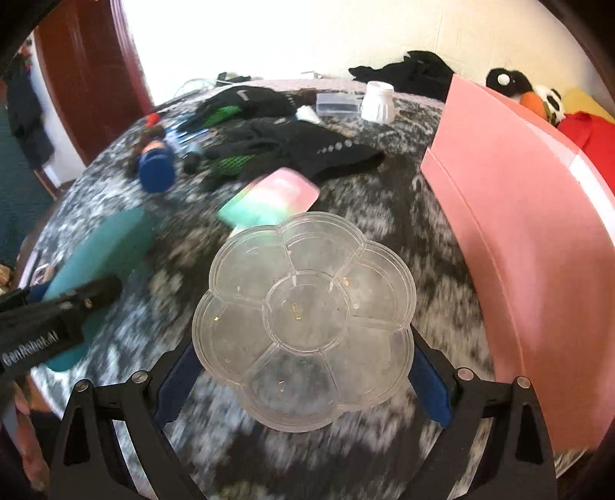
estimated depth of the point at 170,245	20 cm
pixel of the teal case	100,254
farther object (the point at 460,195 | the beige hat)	beige hat not found
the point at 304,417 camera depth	8 cm
